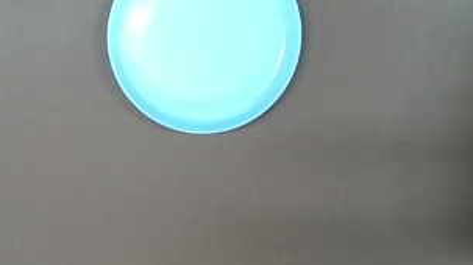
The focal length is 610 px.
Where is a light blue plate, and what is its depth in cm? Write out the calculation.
Pixel: (205, 17)
Endpoints: (108, 35), (300, 35)
Span in pixels = 300 - 108 = 192 px
True span ≈ 18.4 cm
Depth = focal length × true span / span in pixels = 610 × 18.4 / 192 = 58.5 cm
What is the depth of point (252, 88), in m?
0.60
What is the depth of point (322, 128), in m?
0.60
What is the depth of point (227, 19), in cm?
58.7
